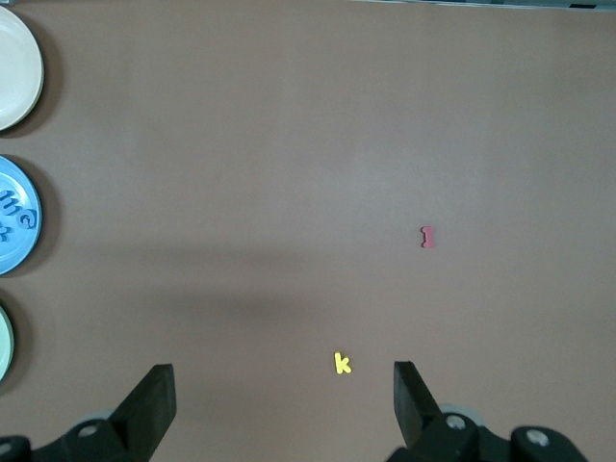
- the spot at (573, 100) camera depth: 553 mm
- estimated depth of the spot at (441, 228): 570 mm
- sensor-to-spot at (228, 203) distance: 580 mm
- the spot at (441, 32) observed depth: 556 mm
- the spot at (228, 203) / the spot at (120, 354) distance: 302 mm
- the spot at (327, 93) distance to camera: 567 mm
